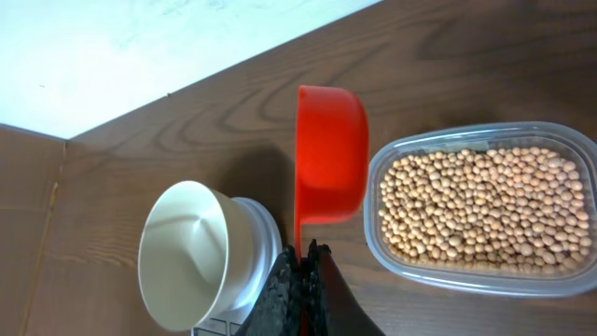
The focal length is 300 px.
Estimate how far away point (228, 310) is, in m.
0.371
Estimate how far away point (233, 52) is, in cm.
49.6
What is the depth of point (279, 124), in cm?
44.2
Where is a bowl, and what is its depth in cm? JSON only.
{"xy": [479, 138], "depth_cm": 23.1}
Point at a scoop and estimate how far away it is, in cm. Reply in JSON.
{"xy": [332, 132], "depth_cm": 9.6}
